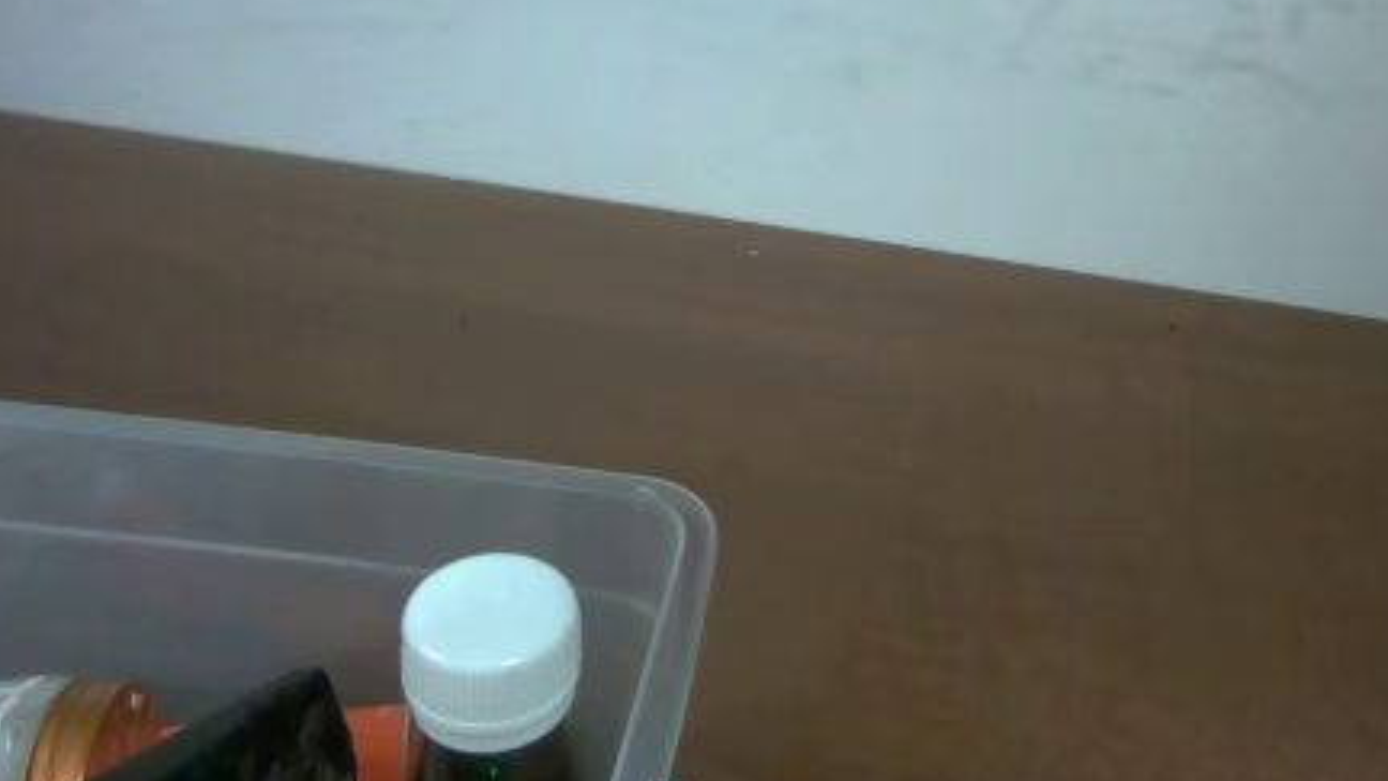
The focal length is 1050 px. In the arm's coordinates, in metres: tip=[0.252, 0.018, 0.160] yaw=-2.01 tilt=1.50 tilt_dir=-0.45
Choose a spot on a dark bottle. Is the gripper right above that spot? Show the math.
Dark bottle: at (493, 625)
Where the gripper would land: below the picture
Offset right in the picture ≈ -0.055 m
Offset up in the picture ≈ 0.066 m
Picture right, in the arm's axes = (cos(yaw), sin(yaw)) = (cos(-2.01), sin(-2.01)) = (-0.425, -0.905)
Picture up, in the arm's axes = (-sin(yaw), cos(yaw)) = (0.905, -0.425)
Move = offset right · picture right + offset up · picture up = -0.055 · (-0.425, -0.905) + 0.066 · (0.905, -0.425) = (0.083, 0.022) m
New position = tip + move = (0.252, 0.018) + (0.083, 0.022) = (0.335, 0.040) m
Distance to move = √(0.083² + 0.022²) = 0.086 m
Lined up (within 0.02 m)? 0.086 ≥ 0.02, so no
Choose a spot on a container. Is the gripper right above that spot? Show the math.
Container: at (59, 538)
Where the gripper would land: below the picture
Offset right in the picture ≈ -0.187 m
Offset up in the picture ≈ 0.134 m
Picture right, in the arm's axes = (cos(yaw), sin(yaw)) = (cos(-2.01), sin(-2.01)) = (-0.425, -0.905)
Picture up, in the arm's axes = (-sin(yaw), cos(yaw)) = (0.905, -0.425)
Move = offset right · picture right + offset up · picture up = -0.187 · (-0.425, -0.905) + 0.134 · (0.905, -0.425) = (0.201, 0.112) m
New position = tip + move = (0.252, 0.018) + (0.201, 0.112) = (0.453, 0.130) m
Distance to move = √(0.201² + 0.112²) = 0.230 m
Lined up (within 0.02 m)? 0.230 ≥ 0.02, so no
